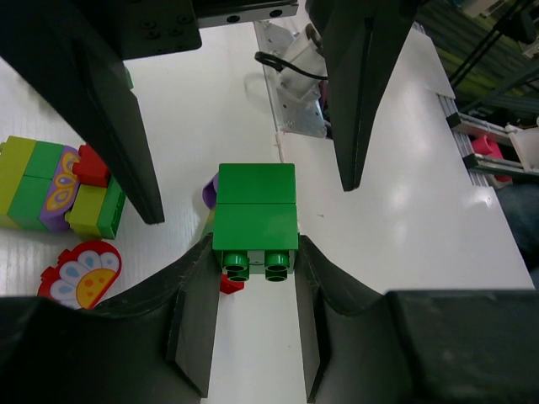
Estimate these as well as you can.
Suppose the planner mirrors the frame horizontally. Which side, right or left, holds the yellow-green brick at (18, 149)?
Right

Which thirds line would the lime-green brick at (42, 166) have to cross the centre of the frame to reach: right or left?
Right

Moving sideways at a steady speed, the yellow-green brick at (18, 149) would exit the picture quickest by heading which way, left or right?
Left

